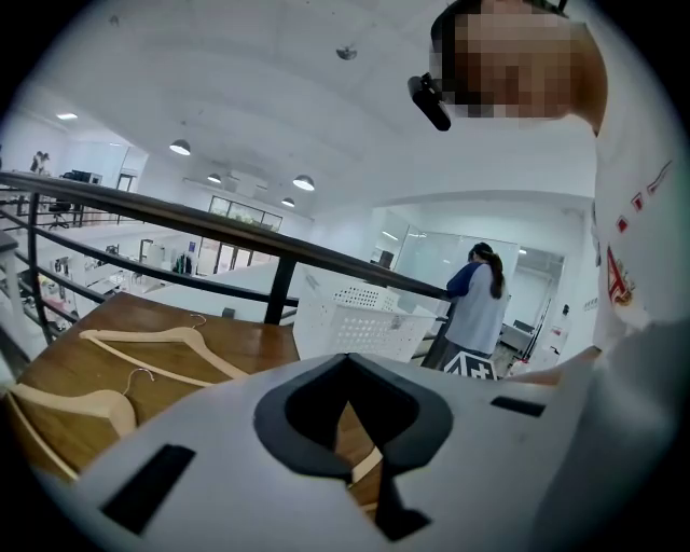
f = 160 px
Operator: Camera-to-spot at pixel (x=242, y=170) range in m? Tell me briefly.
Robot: About 4.73 m from the camera.
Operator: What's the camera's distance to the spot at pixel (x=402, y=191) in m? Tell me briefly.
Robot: It's 2.45 m away.
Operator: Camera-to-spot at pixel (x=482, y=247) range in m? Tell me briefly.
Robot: The spot at pixel (x=482, y=247) sits about 1.00 m away.
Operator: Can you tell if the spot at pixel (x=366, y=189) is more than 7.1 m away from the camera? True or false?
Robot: False
